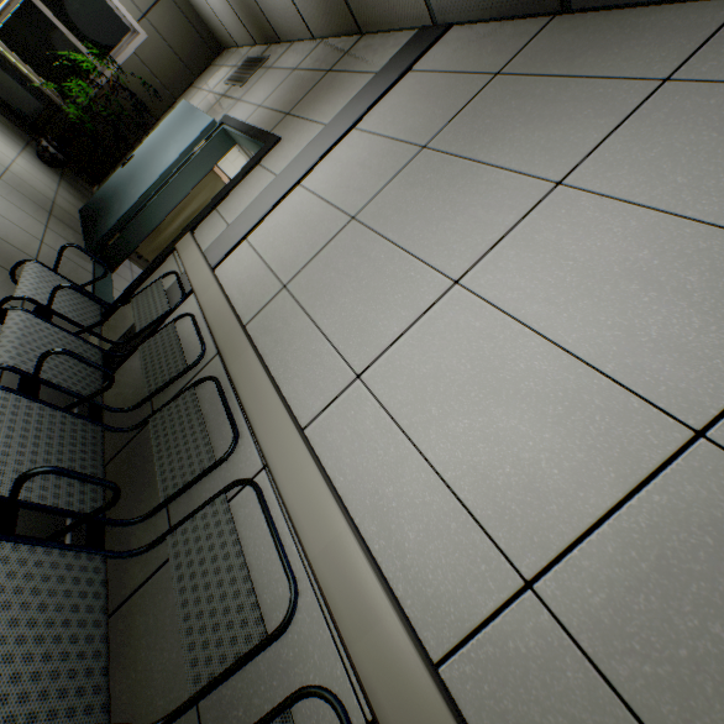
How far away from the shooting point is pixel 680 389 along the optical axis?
909mm

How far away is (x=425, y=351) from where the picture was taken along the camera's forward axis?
1.34 metres

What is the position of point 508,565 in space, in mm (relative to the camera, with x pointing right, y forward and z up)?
(336, 913, -468)

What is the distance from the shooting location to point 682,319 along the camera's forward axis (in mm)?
978

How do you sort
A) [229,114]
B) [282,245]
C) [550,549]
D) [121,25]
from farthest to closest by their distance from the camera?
[121,25] > [229,114] > [282,245] > [550,549]

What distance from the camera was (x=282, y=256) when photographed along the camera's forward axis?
2180mm

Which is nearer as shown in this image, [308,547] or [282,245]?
[308,547]

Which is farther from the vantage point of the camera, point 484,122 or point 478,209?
point 484,122

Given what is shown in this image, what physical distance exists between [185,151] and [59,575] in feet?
14.4

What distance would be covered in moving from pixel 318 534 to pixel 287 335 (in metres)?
0.92

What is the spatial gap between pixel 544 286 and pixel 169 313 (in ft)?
6.94

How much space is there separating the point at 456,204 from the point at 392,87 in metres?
1.38

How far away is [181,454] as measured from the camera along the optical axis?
160cm

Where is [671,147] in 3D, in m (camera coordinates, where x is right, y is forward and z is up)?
(0.95, 1.23, 0.66)

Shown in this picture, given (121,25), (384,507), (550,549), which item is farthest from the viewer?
(121,25)

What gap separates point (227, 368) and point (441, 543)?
1.24m

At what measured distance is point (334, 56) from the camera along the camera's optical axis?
3.42 meters

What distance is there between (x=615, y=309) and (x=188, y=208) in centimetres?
564

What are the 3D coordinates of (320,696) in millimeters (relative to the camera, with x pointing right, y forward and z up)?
(-97, 914, -778)

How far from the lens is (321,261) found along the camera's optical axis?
76.7 inches

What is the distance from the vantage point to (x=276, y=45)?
15.9 feet

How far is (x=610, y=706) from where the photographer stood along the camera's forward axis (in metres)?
0.72

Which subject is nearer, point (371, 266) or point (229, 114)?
point (371, 266)
